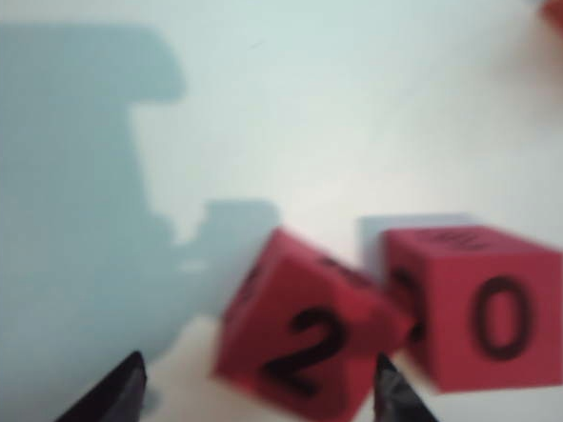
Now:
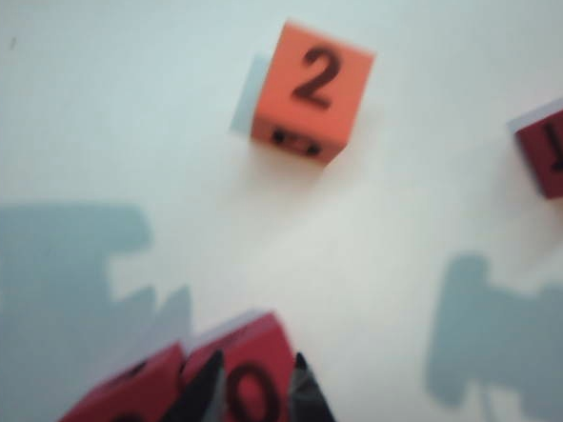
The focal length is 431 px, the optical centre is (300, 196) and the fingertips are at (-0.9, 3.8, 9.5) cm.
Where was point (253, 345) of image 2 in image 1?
[517, 261]
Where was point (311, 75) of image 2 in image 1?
out of view
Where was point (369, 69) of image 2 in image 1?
out of view
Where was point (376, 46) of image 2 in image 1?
out of view
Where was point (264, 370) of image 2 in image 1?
[527, 291]
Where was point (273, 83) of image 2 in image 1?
out of view
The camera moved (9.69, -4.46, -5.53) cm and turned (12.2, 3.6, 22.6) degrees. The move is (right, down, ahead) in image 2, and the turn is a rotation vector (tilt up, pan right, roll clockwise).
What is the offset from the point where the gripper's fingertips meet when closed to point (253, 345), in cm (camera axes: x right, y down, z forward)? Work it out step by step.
In image 1: (517, 261)
Lens distortion: small
Corrected for the turn = (517, 261) rotated by (-12.2, -3.6, -22.6) degrees = (517, 267)
Disparity in x = 517 - 253 = 264 px
Pixels from centre = 517 - 300 = 217 px
Depth = (focal length × move right - pixels from centre × move ahead) / disparity = (431 × 9.69 - 217 × (-5.53)) / 264 = (4176.39 - (-1200.01)) / 264 = 5376.4 / 264 = 20.4 cm
Right of the camera = (x - centre x) × depth / focal length = (253 - 300) × 20.4 / 431 = -2.2 cm
Down from the camera = (y - centre y) × depth / focal length = (345 - 196) × 20.4 / 431 = 7.1 cm
From the fingertips = (right, down, depth) - fingertips = (-2.2, 7.1, 20.4) - (-0.9, 3.8, 9.5) = (-1.3, 3.3, 10.9) cm
Between the fingers? no
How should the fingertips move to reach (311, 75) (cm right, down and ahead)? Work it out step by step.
In image 1: out of view, so can't triangulate
Depth ≈ 22.3 cm
Right of the camera = (x - centre x) × depth / focal length = (311 - 300) × 22.3 / 431 = 0.6 cm
Down from the camera = (y - centre y) × depth / focal length = (75 - 196) × 22.3 / 431 = -6.3 cm
From the fingertips = (right, down, depth) - fingertips = (0.6, -6.3, 22.3) - (-0.9, 3.8, 9.5) = (1.5, -10.1, 12.8) cm
Between the fingers? no
